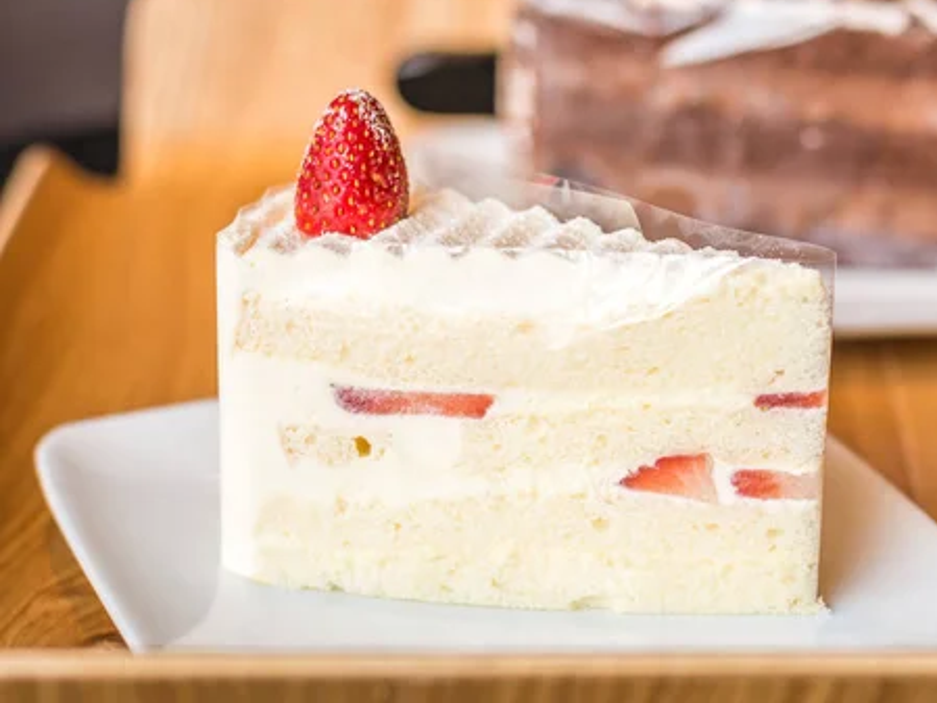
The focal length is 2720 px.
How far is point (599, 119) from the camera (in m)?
0.690
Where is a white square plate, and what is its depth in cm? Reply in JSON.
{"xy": [211, 610], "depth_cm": 46.7}
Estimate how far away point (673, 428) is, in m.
0.471
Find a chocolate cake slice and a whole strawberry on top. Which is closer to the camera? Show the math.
Chocolate cake slice: at (769, 94), depth ~ 67.7 cm
Whole strawberry on top: at (351, 172), depth ~ 47.0 cm
Compare the depths: 47.0 < 67.7
Answer: whole strawberry on top
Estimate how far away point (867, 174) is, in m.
0.685
